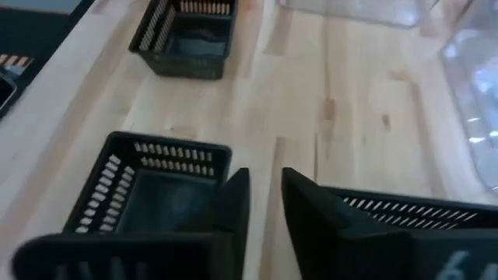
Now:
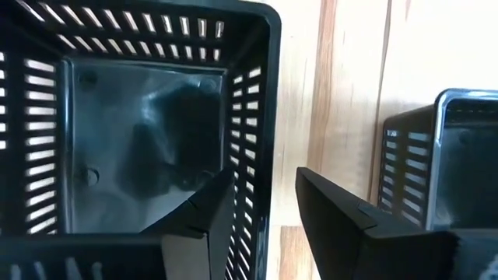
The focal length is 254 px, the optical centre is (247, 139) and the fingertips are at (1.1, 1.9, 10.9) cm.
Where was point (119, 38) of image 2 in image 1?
[167, 160]
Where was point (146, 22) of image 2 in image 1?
[179, 152]
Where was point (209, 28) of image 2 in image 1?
[205, 156]
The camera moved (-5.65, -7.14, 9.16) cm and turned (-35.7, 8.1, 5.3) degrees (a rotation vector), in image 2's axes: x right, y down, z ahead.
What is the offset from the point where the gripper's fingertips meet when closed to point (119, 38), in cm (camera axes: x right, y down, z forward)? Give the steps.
In image 1: (167, 160)
Lens distortion: small
With the camera's turn undone = (167, 160) rotated by (35.7, -8.1, -5.3) degrees = (102, -6)
Shift in y = -6 - 38 = -44 px
Pixels from centre = -6 - 139 = -145 px
Depth = (focal length * move down - pixels from centre * move ahead) / shift = (254 * (-7.14) - (-145) * 9.16) / (-44) = (-1813.56 - (-1328.2)) / (-44) = -485.36 / (-44) = 11.0 cm
Right of the camera = (x - centre x) * depth / focal length = (119 - 247) * 11.0 / 254 = -5.5 cm
Down from the camera = (y - centre y) * depth / focal length = (38 - 139) * 11.0 / 254 = -4.4 cm
Offset = (right, down, depth) - fingertips = (-5.5, -4.4, 11.0) - (1.1, 1.9, 10.9) = (-6.6, -6.3, 0.1) cm
Between the fingers? no
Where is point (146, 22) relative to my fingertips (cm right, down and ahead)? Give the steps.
In image 1: (179, 152)
Lens distortion: small
With the camera's turn undone = (179, 152) rotated by (35.7, -8.1, -5.3) degrees = (114, -18)
Shift in y = -18 - 22 = -40 px
Pixels from centre = -18 - 139 = -157 px
Depth = (focal length * move down - pixels from centre * move ahead) / shift = (254 * (-7.14) - (-157) * 9.16) / (-40) = (-1813.56 - (-1438.12)) / (-40) = -375.44 / (-40) = 9.4 cm
Right of the camera = (x - centre x) * depth / focal length = (146 - 247) * 9.4 / 254 = -3.7 cm
Down from the camera = (y - centre y) * depth / focal length = (22 - 139) * 9.4 / 254 = -4.3 cm
Offset = (right, down, depth) - fingertips = (-3.7, -4.3, 9.4) - (1.1, 1.9, 10.9) = (-4.8, -6.2, -1.5) cm
Between the fingers? no
